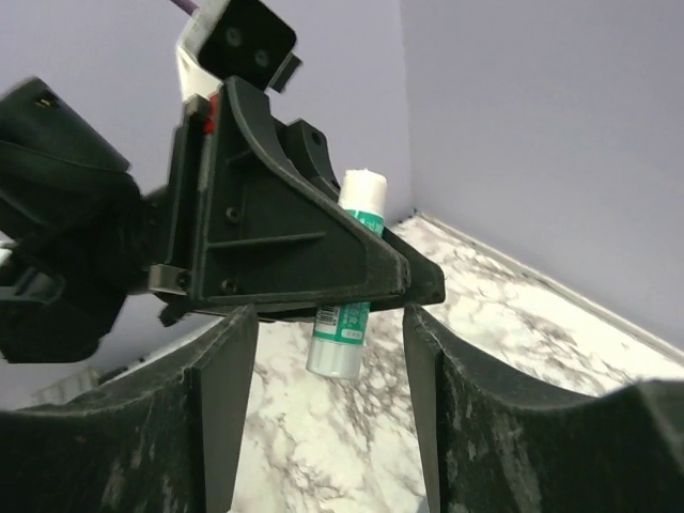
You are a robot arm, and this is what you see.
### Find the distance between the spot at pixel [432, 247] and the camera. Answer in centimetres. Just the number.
86.8

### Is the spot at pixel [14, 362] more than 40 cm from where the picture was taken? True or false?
False

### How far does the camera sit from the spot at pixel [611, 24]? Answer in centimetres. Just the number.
49.8

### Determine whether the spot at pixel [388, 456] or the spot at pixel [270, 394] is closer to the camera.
spot at pixel [388, 456]

